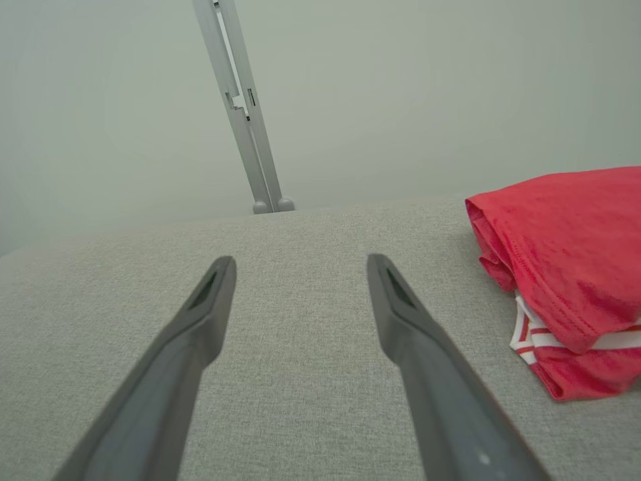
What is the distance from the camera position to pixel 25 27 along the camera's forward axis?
644 millimetres

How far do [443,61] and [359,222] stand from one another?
433 mm

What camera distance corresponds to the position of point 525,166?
0.746 meters

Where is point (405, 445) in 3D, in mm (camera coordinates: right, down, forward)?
(51, 123, 200)

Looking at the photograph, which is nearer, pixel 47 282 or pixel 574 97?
pixel 47 282

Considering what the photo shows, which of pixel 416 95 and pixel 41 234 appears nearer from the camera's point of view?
pixel 416 95

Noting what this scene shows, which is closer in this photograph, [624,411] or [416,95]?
[624,411]

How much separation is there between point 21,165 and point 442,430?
3.882 ft

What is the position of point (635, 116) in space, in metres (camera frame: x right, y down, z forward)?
(0.623, -0.245, 0.676)

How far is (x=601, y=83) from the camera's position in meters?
0.648

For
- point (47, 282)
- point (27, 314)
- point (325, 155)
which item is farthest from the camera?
point (325, 155)

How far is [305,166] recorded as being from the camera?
78.5 centimetres

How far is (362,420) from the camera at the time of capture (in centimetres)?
21.5

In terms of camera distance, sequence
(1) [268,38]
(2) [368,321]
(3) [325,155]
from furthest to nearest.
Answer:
1. (3) [325,155]
2. (1) [268,38]
3. (2) [368,321]

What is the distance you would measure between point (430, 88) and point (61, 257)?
0.739 m

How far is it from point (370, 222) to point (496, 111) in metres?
0.465

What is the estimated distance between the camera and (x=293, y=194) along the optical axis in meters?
0.831

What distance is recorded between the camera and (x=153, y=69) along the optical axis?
68.5 centimetres

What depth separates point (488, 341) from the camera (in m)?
0.249

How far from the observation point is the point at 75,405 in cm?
24.9

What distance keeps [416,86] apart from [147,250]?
58.8 centimetres

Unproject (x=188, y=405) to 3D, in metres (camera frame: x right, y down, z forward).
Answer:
(-0.028, 0.036, 0.068)

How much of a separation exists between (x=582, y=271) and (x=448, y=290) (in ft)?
0.320
